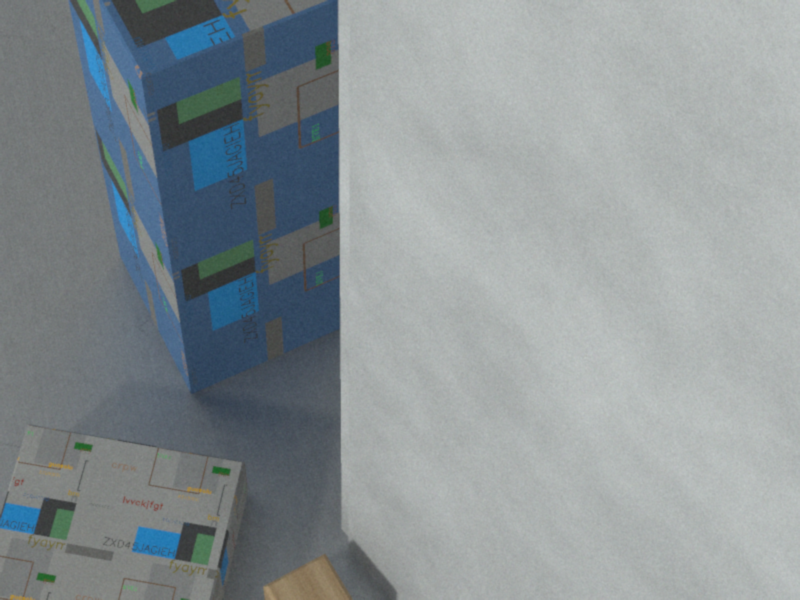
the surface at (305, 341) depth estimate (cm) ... 75.6
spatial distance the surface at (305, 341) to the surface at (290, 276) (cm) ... 5.5
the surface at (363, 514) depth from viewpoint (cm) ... 67.2
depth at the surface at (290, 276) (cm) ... 70.7
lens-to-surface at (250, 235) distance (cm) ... 66.8
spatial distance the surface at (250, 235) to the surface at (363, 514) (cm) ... 10.4
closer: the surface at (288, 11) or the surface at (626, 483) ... surface at (626, 483)
